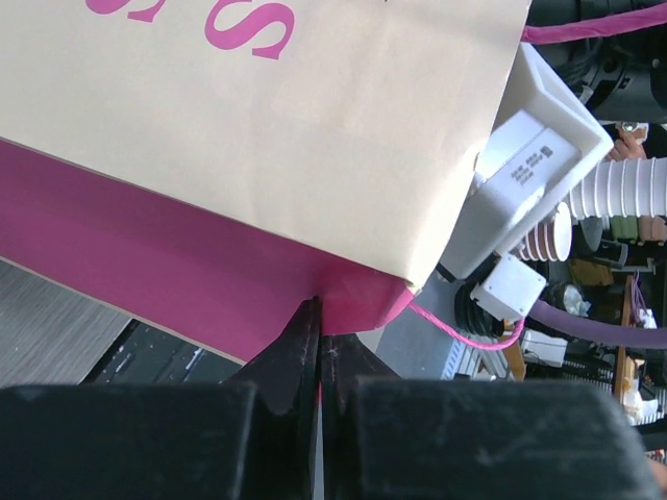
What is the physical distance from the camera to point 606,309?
3259 millimetres

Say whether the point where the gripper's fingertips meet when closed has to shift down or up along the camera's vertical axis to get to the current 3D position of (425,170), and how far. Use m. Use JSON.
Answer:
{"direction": "up", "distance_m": 0.037}

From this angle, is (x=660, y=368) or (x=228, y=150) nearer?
(x=228, y=150)

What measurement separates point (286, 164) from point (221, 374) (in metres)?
0.324

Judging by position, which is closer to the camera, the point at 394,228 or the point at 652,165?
the point at 394,228

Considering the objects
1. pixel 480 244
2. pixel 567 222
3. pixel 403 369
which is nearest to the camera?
pixel 480 244

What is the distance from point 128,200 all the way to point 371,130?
2.46 inches

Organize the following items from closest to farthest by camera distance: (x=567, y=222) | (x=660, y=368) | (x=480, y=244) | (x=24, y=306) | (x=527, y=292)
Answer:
(x=480, y=244), (x=527, y=292), (x=24, y=306), (x=567, y=222), (x=660, y=368)

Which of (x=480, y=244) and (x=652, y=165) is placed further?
(x=652, y=165)

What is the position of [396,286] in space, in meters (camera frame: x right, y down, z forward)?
(0.014, 0.008, 0.101)

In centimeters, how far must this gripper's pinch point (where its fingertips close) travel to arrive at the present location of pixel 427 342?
56.7

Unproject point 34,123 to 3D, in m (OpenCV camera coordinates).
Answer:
(-0.073, -0.031, 0.107)

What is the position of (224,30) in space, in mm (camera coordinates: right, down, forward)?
(-26, -53, 108)

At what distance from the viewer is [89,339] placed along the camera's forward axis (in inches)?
11.98

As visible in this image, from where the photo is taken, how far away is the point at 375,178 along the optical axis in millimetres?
102

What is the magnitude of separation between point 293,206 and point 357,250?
0.017m

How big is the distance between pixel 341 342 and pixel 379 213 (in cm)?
3.1

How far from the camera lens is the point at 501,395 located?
0.034 meters

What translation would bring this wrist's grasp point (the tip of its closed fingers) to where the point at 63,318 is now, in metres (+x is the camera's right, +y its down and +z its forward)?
(-0.173, 0.026, 0.142)

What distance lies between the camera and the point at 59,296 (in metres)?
0.290

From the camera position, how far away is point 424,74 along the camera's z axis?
4.27 inches

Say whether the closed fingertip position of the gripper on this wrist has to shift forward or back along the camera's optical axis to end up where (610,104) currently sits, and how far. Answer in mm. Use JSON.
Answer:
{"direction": "forward", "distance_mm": 47}

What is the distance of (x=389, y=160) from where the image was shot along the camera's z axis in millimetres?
104

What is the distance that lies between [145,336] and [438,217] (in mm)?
296

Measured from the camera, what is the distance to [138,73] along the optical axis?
0.352 ft

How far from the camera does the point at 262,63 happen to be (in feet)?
0.352
